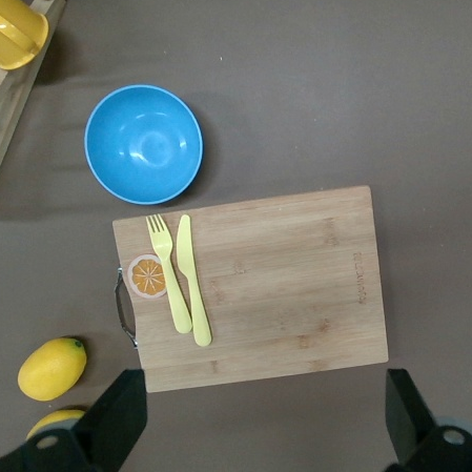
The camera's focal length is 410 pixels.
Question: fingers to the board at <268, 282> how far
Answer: ~362 millimetres

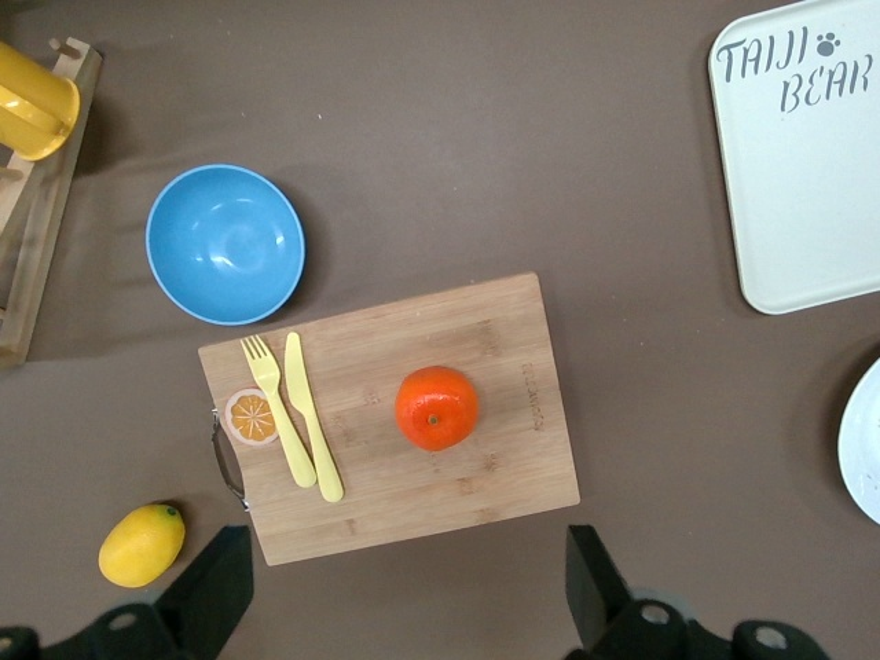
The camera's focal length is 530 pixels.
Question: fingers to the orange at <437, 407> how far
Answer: ~291 millimetres

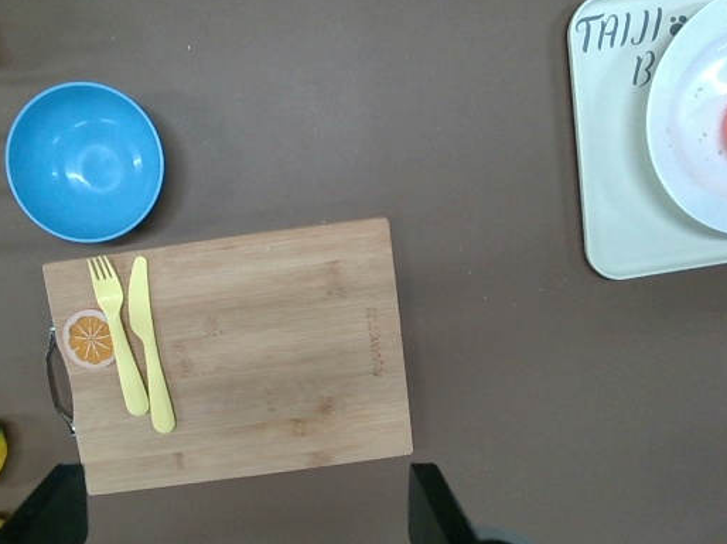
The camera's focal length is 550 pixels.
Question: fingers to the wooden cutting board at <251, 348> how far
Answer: ~364 millimetres

